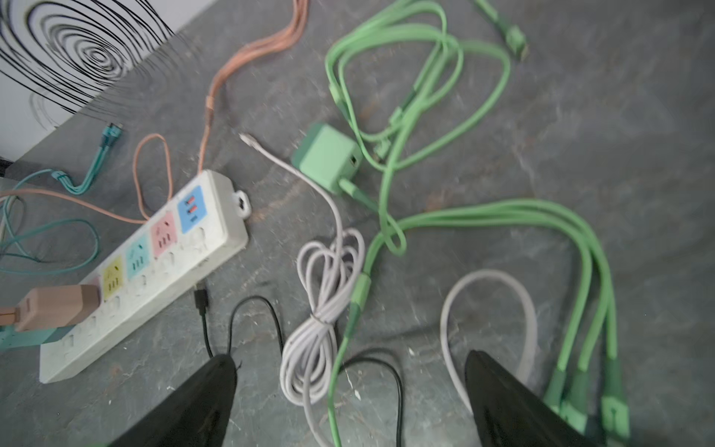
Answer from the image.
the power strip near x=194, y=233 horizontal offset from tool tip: left: 5.7 inches
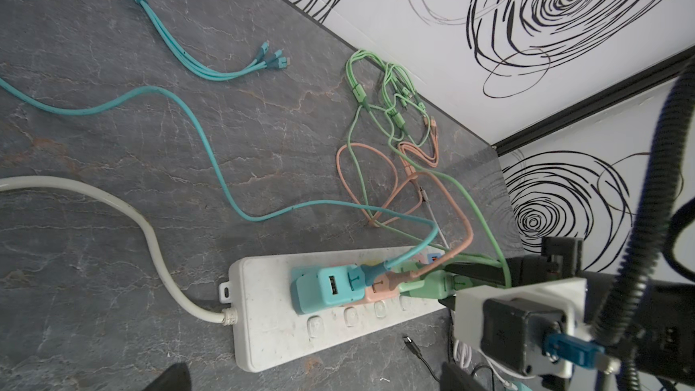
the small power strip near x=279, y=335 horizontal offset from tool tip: left: 1.1 inches
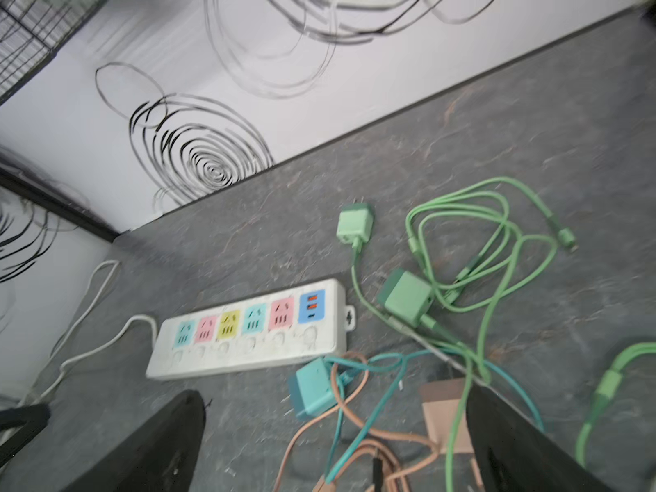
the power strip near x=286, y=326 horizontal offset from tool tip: left: 2.3 inches
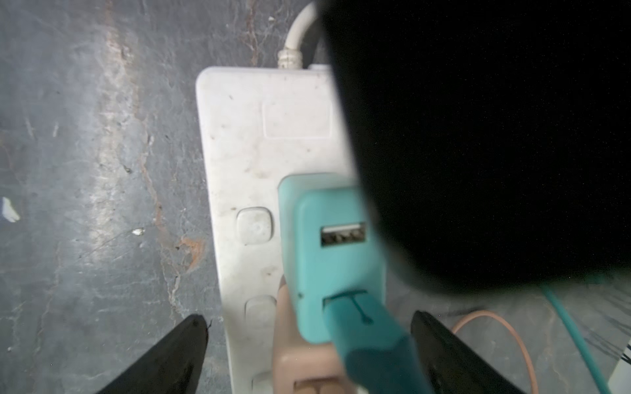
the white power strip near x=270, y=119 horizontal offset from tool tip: left: 0.6 inches
